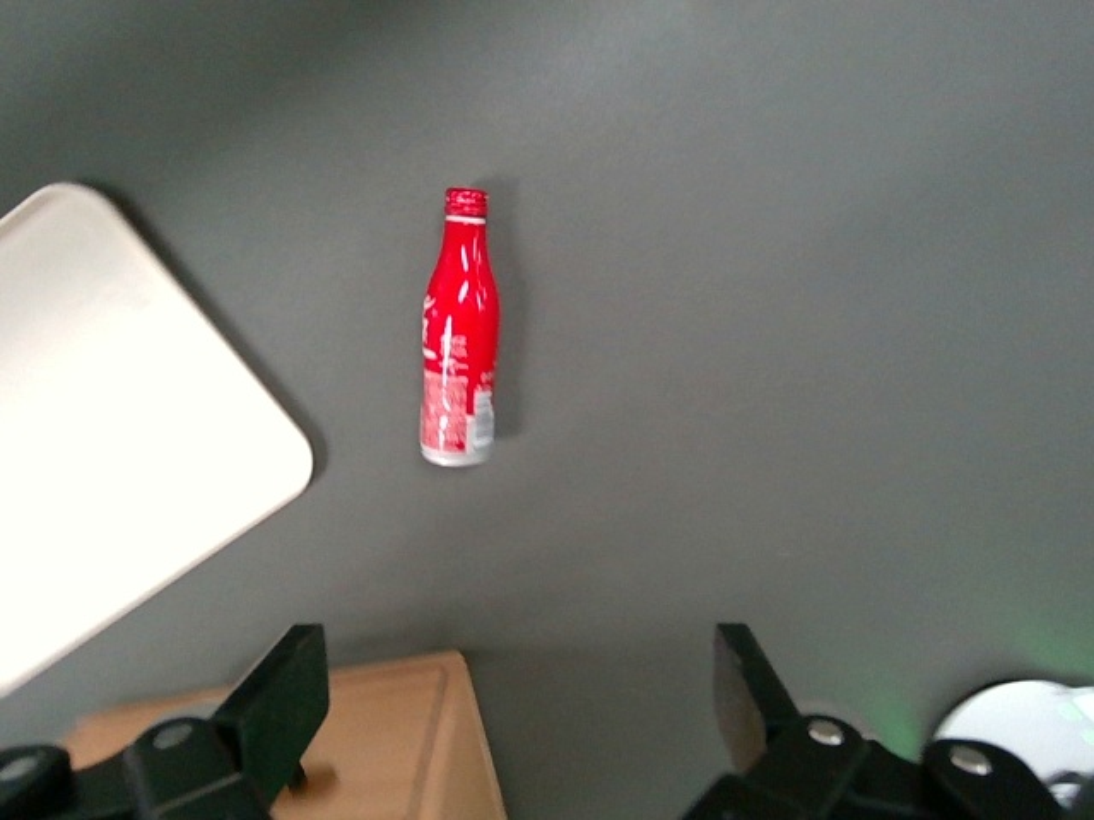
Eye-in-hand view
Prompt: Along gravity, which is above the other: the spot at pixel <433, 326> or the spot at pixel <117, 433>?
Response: the spot at pixel <433, 326>

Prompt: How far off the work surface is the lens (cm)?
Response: 48.0 cm

